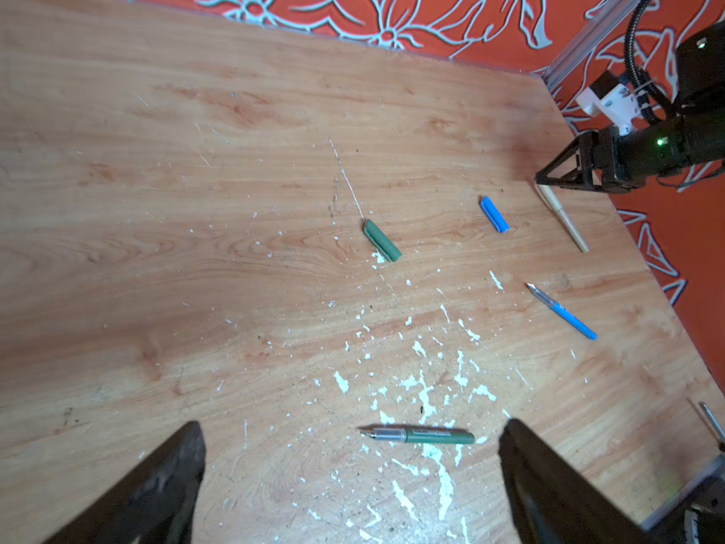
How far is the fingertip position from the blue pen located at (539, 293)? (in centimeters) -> 43.1 cm away.
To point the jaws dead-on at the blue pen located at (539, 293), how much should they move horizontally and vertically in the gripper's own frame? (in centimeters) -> You'd move 27.0 cm right and 14.4 cm down.
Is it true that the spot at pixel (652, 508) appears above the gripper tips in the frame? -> No.
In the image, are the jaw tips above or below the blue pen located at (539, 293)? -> In the image, the jaw tips are below the blue pen located at (539, 293).
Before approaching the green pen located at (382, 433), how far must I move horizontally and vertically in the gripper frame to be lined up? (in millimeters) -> Move 32 mm right and 179 mm down.
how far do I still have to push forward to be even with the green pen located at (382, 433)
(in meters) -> Around 0.129 m to go.
